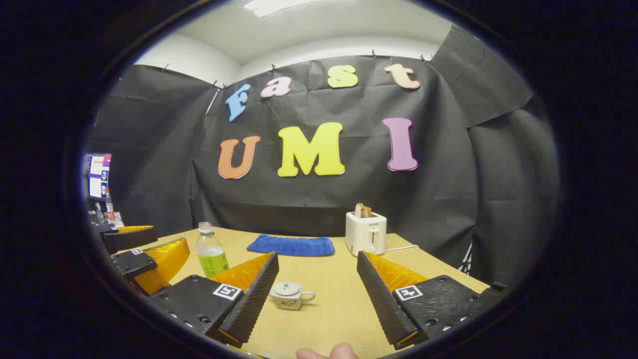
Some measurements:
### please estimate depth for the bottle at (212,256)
approximately 220mm

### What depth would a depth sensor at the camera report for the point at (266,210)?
approximately 814mm

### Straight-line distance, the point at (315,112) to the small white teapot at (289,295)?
approximately 927mm

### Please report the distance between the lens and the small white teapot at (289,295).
approximately 221mm

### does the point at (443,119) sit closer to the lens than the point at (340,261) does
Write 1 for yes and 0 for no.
0

